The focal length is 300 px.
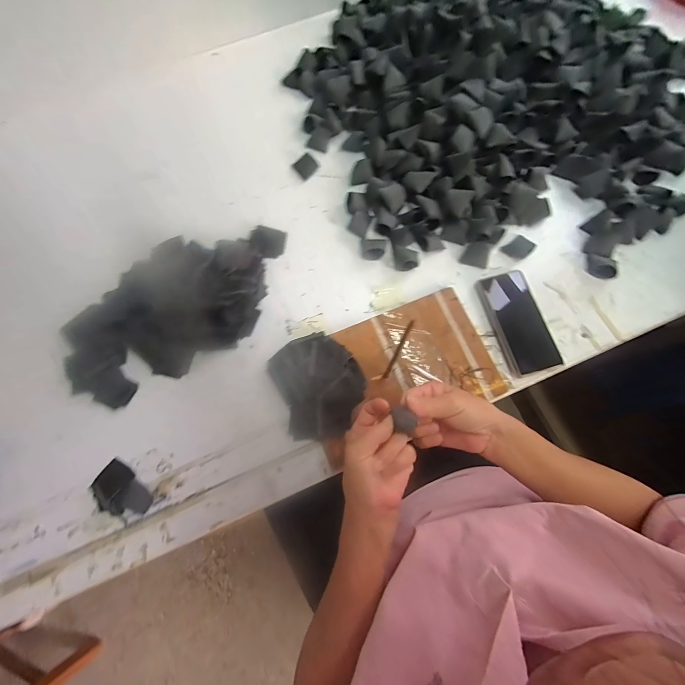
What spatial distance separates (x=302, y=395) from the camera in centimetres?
43.1

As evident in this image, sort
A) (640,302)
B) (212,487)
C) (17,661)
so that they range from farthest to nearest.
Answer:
1. (17,661)
2. (640,302)
3. (212,487)

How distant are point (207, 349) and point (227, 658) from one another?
1.212m

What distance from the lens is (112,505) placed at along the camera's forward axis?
16.07 inches

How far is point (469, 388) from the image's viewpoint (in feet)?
1.435

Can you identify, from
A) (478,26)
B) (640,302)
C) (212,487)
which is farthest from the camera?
(478,26)

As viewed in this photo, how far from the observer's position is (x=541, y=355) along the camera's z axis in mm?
451

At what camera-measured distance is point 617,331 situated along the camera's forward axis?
1.517 feet

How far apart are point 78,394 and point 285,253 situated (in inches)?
14.87

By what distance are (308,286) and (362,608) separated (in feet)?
1.328

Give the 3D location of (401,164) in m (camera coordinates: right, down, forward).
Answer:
(0.098, -0.299, 0.511)

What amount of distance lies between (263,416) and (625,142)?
737 mm

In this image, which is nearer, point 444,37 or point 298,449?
point 298,449

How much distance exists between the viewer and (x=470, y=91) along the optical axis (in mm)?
490

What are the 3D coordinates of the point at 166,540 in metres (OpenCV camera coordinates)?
(-0.235, 0.265, 0.407)

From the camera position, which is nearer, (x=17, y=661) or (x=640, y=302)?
(x=640, y=302)

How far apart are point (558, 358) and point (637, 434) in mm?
553

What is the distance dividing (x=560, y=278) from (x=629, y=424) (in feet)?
1.791

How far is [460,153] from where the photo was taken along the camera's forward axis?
0.482 m

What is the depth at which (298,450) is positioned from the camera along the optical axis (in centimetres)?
43.1

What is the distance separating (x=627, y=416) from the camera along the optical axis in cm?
74.5

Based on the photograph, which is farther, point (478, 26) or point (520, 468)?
point (478, 26)

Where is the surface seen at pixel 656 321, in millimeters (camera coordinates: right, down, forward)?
(474, -32, 460)
